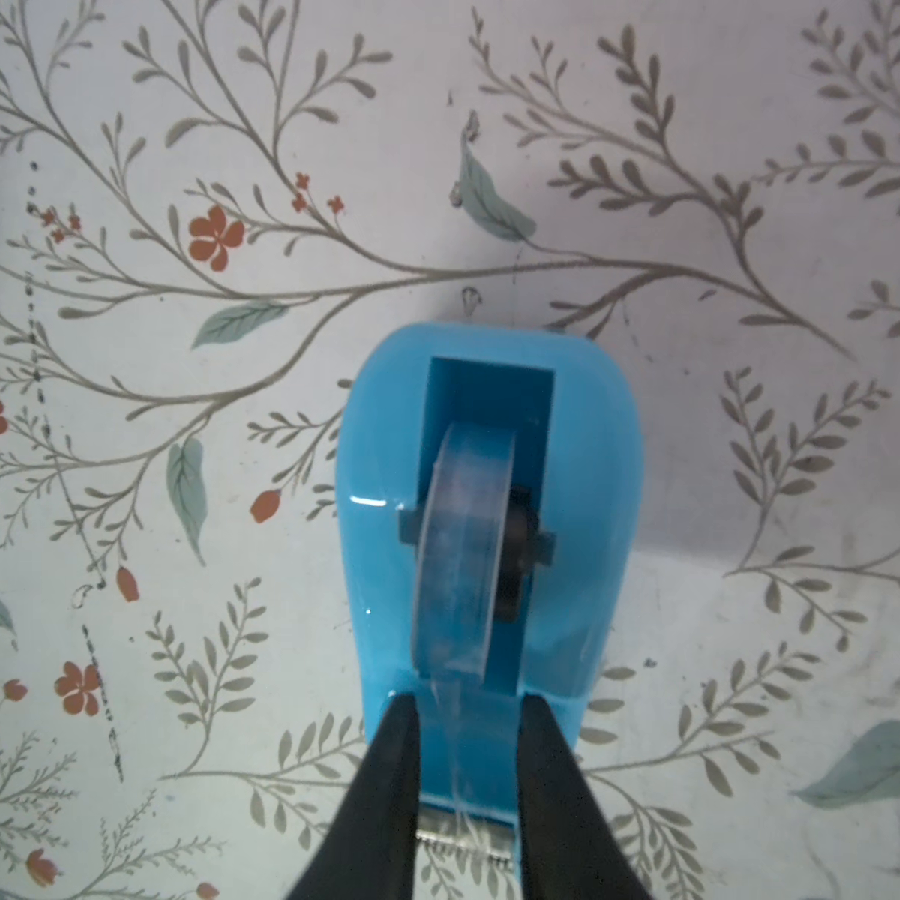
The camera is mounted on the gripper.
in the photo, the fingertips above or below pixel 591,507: below
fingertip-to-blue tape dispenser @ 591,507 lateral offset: 20 millimetres right
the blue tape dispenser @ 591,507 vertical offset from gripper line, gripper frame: 42 millimetres up
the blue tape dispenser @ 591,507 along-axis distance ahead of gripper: 8 millimetres
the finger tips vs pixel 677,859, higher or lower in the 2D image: higher
